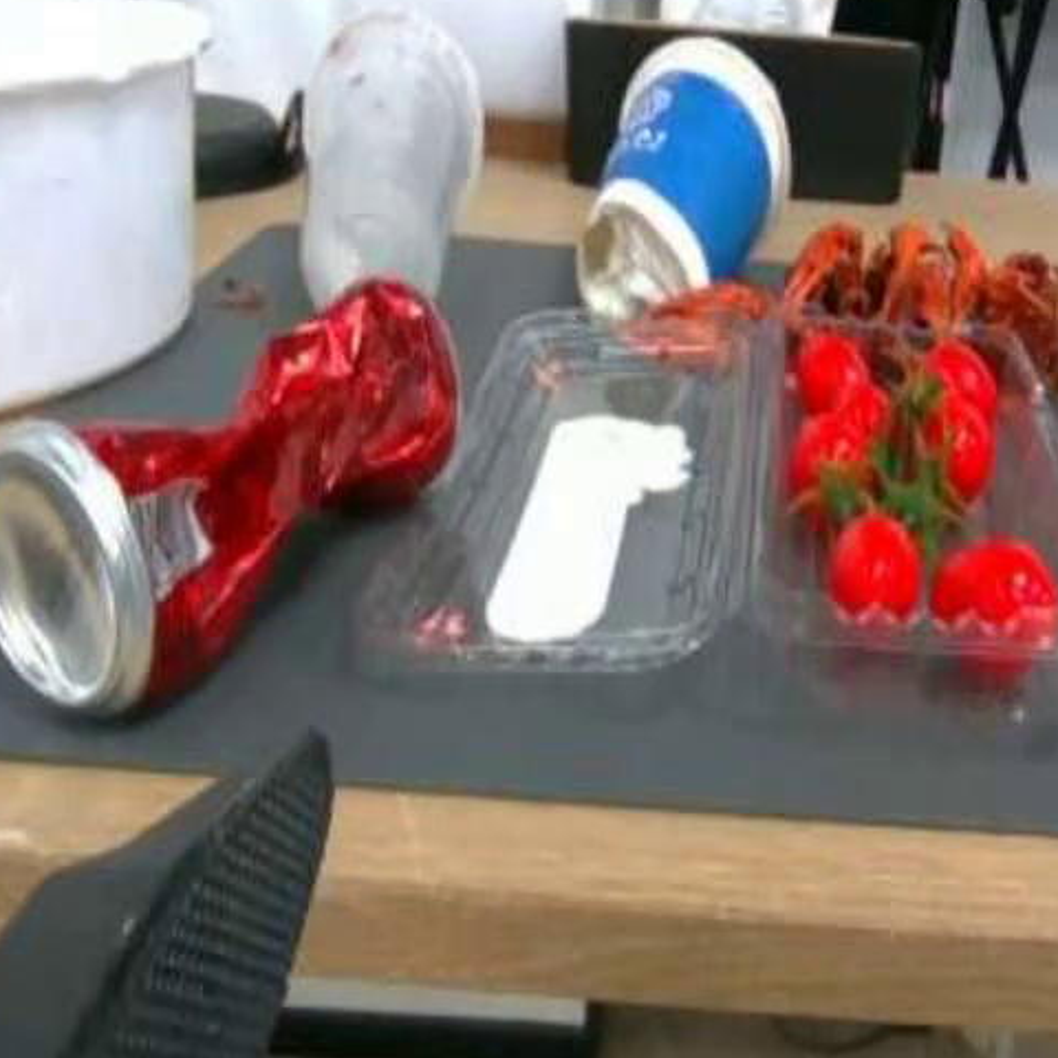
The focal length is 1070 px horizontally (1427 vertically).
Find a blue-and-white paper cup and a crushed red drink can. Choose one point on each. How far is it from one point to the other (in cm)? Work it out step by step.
Blue-and-white paper cup: at (697, 164), depth ≈ 48.6 cm
Crushed red drink can: at (124, 545), depth ≈ 24.9 cm
Difference in the image plane ≈ 20.0 cm
Depth difference = 48.6 − 24.9 = 23.7 cm
Total distance = √(difference in the image plane² + depth difference²) = √(20.0² + 23.7²) = 31.0 cm
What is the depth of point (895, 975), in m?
0.24
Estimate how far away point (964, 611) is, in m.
0.29
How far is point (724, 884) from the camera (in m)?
0.24
